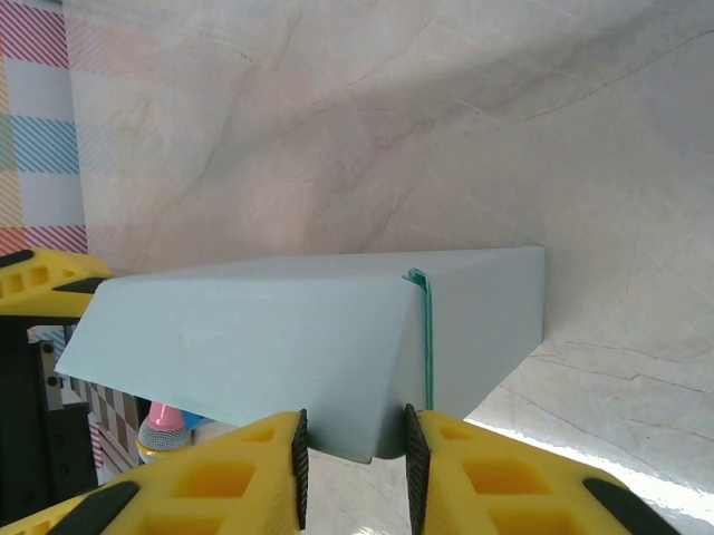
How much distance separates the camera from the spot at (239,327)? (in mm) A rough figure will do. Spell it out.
one hundred twenty-three millimetres
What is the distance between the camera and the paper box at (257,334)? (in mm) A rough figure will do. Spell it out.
one hundred eighteen millimetres
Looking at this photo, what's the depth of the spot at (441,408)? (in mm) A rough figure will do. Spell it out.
one hundred seven millimetres
